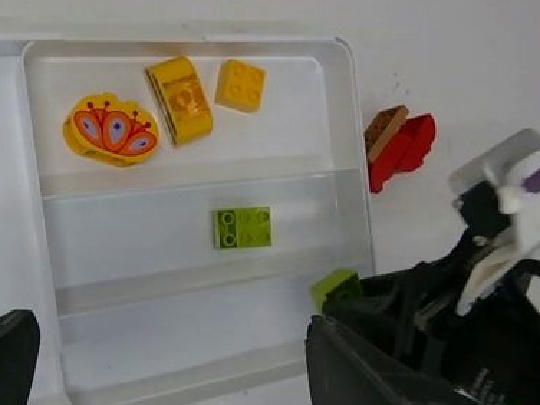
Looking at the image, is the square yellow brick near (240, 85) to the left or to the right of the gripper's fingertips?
right

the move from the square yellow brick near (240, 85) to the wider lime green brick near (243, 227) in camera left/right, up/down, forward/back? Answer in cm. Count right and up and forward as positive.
[0.3, -10.9, 0.9]

